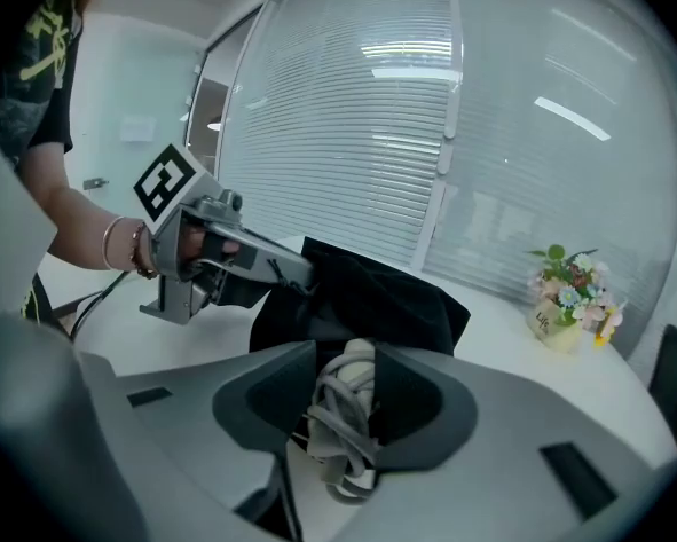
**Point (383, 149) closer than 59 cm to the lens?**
Yes

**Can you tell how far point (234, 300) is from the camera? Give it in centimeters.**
17.9 cm

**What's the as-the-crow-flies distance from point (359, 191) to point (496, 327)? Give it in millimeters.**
494 mm

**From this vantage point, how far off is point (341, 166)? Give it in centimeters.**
49.2 cm

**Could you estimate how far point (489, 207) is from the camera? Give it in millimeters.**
334 mm

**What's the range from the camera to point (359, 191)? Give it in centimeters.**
49.2 cm

